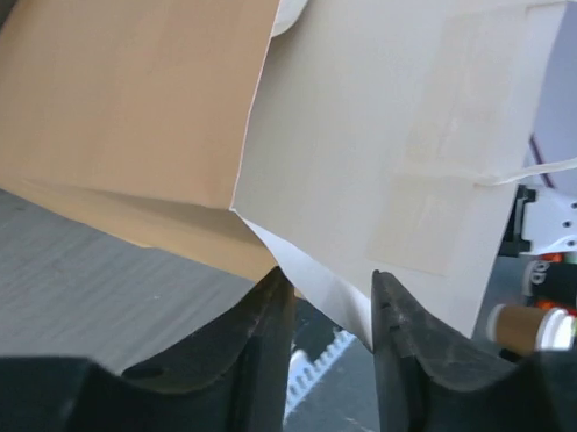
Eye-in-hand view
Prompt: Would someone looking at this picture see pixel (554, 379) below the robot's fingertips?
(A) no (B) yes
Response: B

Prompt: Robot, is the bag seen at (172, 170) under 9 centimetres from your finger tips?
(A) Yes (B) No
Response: A

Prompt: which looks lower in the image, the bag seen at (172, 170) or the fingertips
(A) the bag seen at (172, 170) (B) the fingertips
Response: B

